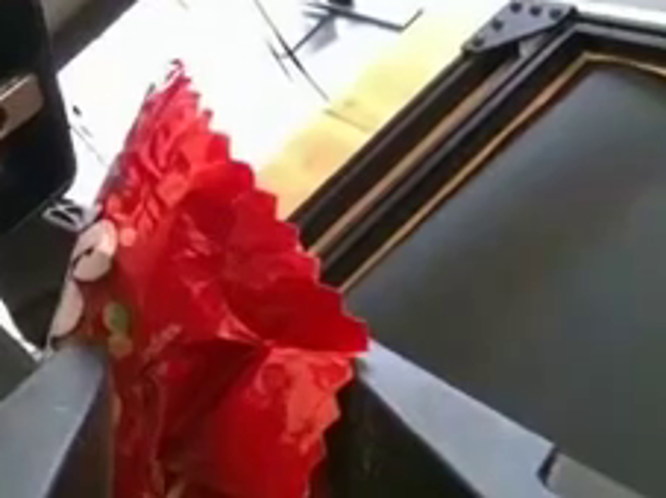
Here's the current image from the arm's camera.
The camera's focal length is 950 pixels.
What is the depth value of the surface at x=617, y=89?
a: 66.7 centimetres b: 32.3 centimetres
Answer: a: 66.7 centimetres
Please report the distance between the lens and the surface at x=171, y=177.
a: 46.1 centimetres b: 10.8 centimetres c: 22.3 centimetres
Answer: b: 10.8 centimetres
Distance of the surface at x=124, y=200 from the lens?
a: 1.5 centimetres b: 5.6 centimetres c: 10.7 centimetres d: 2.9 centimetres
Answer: c: 10.7 centimetres
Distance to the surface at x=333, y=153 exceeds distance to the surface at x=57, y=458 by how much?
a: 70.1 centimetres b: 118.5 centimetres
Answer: a: 70.1 centimetres
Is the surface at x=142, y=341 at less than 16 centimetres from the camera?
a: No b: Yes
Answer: b: Yes
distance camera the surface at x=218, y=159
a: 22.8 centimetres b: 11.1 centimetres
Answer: b: 11.1 centimetres
